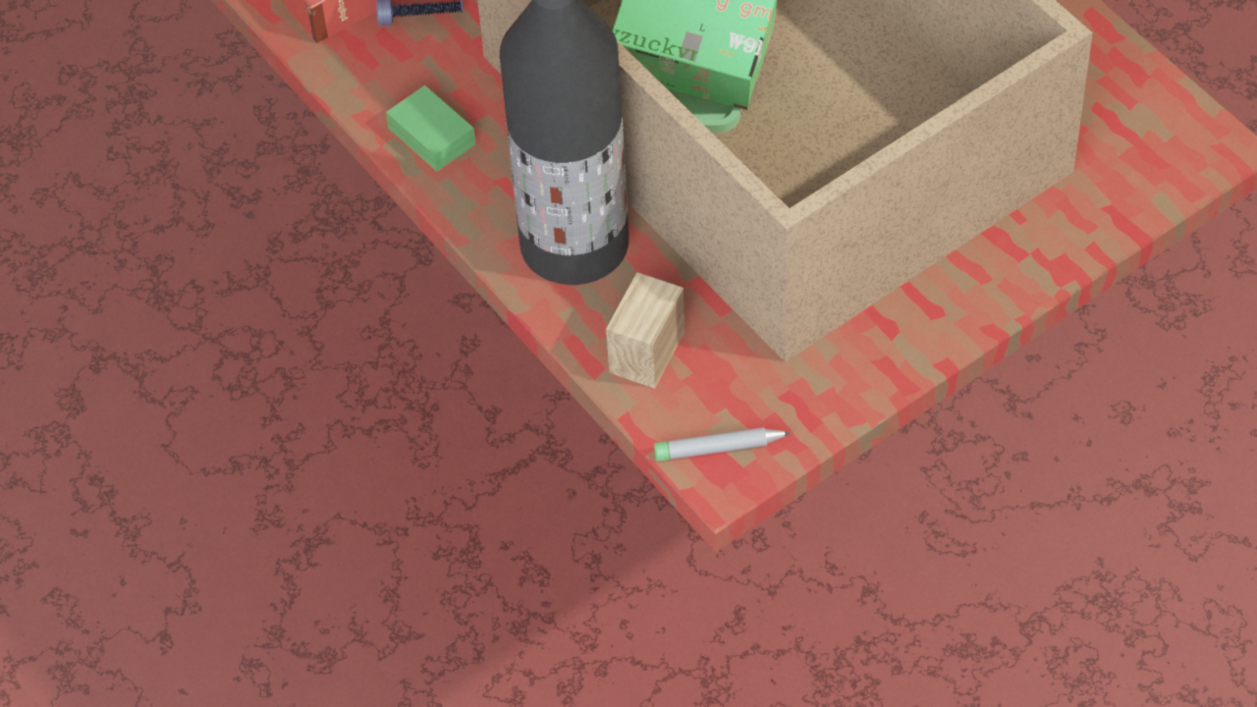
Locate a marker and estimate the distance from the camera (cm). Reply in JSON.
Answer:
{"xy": [716, 443], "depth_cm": 230.3}

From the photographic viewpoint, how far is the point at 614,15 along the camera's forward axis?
101.02 inches

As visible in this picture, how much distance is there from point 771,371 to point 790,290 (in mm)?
93

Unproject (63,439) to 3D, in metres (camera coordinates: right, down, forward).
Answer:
(-0.578, 0.088, 3.109)

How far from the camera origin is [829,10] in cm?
256.1

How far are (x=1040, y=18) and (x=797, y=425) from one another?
0.366 metres

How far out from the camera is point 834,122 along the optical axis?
2491 millimetres

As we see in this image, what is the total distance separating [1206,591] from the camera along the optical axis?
2959 millimetres

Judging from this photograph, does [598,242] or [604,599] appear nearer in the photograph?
[598,242]

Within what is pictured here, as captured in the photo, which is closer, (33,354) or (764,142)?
(764,142)

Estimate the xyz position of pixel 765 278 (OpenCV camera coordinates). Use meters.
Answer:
(0.104, -0.057, 2.302)

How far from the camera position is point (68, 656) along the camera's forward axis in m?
2.962

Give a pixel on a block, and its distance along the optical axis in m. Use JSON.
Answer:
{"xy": [430, 128], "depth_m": 2.479}

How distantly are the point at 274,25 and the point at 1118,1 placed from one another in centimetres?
118.6

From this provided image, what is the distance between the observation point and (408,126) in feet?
8.140

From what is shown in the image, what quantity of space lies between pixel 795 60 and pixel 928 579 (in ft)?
2.179

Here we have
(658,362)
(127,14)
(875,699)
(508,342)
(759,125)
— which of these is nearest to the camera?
(658,362)

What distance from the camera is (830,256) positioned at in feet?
7.516

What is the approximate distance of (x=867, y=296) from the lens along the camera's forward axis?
2.373 meters
